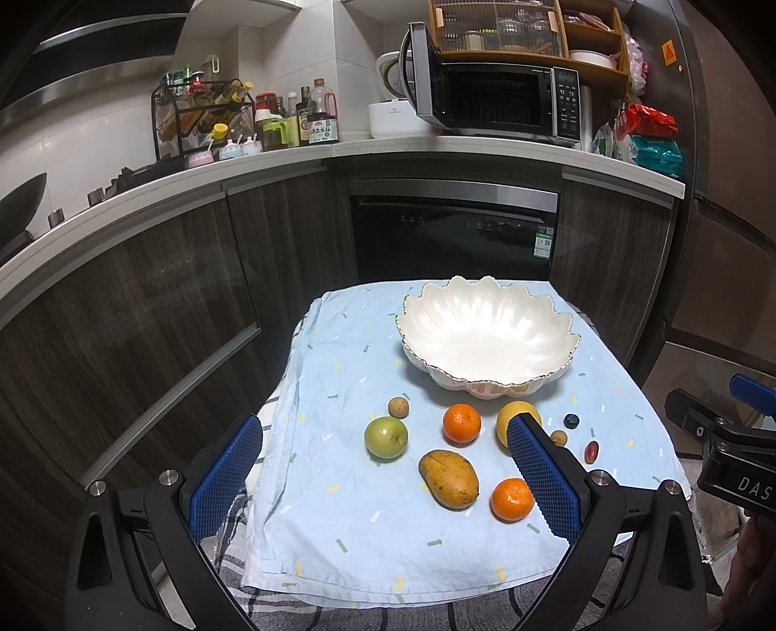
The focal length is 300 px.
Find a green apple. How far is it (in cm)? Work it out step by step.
Location: (386, 435)
Endpoints: (364, 437), (408, 437)
Span in pixels = 408 − 364 = 44 px
Physical span ≈ 4.8 cm
Distance from the camera = focal length × physical span / span in pixels = 300 × 4.8 / 44 = 32.7 cm
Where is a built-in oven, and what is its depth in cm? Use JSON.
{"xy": [413, 228], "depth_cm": 79.9}
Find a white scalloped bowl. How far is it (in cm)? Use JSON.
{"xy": [483, 338], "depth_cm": 48.9}
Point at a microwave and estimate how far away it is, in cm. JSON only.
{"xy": [467, 99], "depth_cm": 69.6}
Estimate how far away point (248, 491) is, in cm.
27.6
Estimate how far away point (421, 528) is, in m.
0.244
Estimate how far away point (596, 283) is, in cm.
62.6
